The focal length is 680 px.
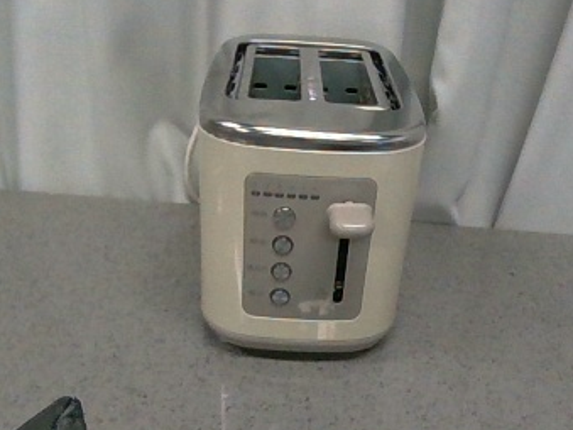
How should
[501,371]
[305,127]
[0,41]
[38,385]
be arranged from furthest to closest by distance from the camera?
[0,41] > [501,371] > [38,385] > [305,127]

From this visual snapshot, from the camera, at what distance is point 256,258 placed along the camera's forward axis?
0.460 metres

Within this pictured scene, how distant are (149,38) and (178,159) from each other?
12.6 centimetres

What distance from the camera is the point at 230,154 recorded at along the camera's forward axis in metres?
0.437

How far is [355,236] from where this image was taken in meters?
0.439

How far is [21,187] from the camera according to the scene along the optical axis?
753mm

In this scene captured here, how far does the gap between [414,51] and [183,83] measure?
22.9 centimetres

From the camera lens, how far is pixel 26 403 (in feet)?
1.490

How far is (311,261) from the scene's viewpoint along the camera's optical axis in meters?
0.459

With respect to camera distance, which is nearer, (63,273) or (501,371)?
(501,371)

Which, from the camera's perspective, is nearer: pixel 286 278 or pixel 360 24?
pixel 286 278

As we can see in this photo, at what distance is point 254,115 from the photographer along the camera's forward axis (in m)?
0.444

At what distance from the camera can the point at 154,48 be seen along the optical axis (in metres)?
0.680

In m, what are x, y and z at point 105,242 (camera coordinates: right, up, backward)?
(-0.177, -0.028, -0.664)

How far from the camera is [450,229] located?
28.54 inches

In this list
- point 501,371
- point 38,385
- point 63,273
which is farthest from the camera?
point 63,273

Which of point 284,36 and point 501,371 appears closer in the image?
point 501,371

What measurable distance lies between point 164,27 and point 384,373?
391 mm

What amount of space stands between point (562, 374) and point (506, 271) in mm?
156

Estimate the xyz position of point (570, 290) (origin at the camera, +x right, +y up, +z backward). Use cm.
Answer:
(26.8, -7.1, -62.8)

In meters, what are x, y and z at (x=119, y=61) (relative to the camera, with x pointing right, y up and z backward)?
(-0.164, 0.148, -0.685)

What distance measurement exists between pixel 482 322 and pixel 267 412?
0.220 m

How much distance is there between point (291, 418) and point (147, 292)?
0.196 m
